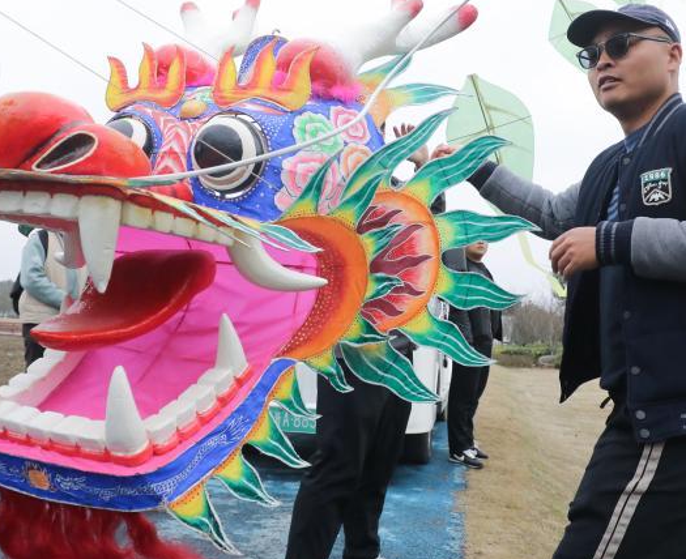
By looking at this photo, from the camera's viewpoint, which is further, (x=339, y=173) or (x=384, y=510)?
(x=384, y=510)

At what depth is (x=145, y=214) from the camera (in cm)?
136

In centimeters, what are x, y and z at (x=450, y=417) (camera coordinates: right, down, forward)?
(78, 101, 644)

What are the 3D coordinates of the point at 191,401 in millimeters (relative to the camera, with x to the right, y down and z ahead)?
(-281, 224, 1551)

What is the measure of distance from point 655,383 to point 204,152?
1.07m

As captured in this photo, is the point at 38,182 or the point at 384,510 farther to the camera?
the point at 384,510

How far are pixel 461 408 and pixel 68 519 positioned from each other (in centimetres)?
505

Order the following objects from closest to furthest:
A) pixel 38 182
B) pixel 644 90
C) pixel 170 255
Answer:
pixel 38 182, pixel 170 255, pixel 644 90

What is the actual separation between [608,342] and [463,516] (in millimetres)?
2983

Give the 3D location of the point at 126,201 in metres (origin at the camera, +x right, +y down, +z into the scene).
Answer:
(-0.35, -0.13, 1.33)

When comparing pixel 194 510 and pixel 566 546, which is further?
pixel 566 546

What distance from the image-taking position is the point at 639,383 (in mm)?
1813

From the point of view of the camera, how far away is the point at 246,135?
1912 mm

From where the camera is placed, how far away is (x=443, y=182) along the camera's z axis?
7.00ft

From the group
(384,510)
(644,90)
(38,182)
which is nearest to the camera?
(38,182)

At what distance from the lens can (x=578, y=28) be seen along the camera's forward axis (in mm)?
2109

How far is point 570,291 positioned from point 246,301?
796 millimetres

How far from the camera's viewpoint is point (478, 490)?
17.7 feet

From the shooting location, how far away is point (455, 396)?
631 centimetres

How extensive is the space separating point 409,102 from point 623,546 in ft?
3.91

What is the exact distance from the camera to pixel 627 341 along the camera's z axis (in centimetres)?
186

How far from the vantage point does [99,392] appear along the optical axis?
160 cm

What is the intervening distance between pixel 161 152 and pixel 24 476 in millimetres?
816
